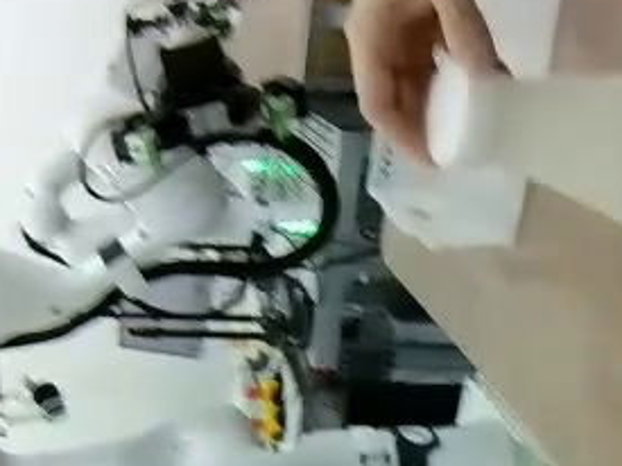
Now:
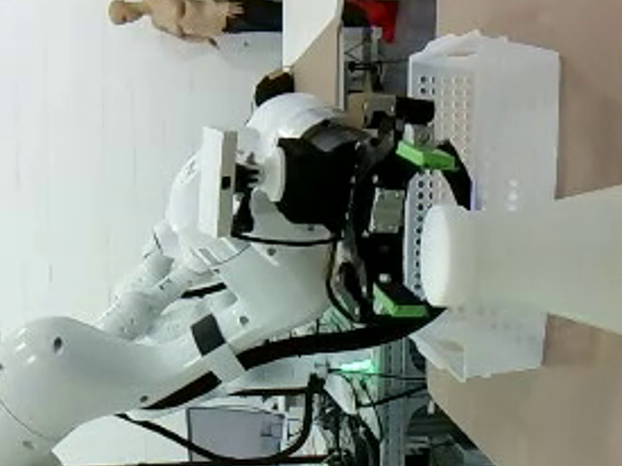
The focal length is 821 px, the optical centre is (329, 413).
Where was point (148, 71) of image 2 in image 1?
out of view
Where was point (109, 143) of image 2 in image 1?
out of view
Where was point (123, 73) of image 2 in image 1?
out of view
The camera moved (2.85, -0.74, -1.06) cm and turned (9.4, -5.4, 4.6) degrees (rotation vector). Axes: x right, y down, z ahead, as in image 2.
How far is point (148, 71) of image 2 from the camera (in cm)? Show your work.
In image 1: out of view, so can't triangulate
Estimated depth: about 424.3 cm
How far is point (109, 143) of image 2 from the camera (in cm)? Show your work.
In image 1: out of view, so can't triangulate
Estimated depth: about 431.3 cm
